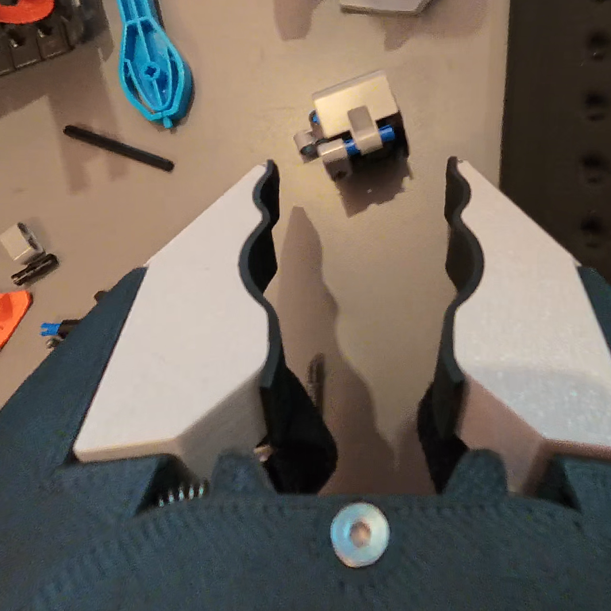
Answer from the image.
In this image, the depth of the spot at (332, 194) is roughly 0.17 m.
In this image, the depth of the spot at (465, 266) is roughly 0.10 m.
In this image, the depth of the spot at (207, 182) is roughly 0.18 m.
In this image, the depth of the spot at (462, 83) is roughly 0.16 m.
